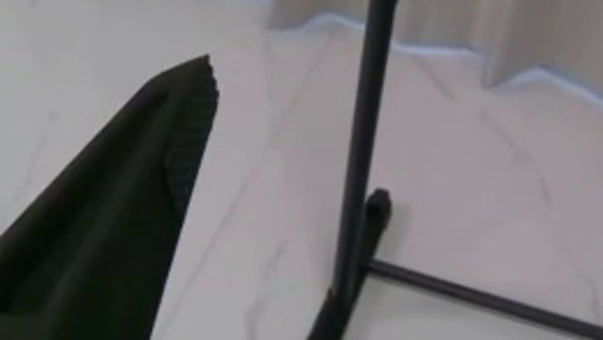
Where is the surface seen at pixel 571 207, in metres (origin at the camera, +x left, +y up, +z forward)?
(-0.421, -0.061, 1.124)

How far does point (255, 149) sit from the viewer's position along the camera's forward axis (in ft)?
3.85

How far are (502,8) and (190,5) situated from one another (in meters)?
0.58

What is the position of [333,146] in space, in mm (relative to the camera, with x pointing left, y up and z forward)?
(-55, 36, 1175)

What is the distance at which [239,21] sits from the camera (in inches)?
55.18

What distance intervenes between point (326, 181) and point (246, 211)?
0.421ft

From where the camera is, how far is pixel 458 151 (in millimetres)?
1198

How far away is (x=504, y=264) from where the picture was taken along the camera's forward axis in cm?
103.9

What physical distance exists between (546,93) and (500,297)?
1.564ft

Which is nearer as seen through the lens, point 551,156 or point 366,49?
point 366,49

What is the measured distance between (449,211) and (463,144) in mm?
154

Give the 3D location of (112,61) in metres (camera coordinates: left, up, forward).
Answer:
(0.302, 0.180, 1.296)

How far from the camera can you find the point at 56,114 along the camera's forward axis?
3.930 ft

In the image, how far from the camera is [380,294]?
3.248 feet

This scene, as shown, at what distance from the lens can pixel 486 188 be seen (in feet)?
3.75

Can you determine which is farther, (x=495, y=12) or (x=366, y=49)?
(x=495, y=12)

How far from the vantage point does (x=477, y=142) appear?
121.8cm

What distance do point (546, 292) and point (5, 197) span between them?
2.401 feet

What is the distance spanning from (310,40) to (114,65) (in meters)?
0.34

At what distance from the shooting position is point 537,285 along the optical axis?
1015 millimetres
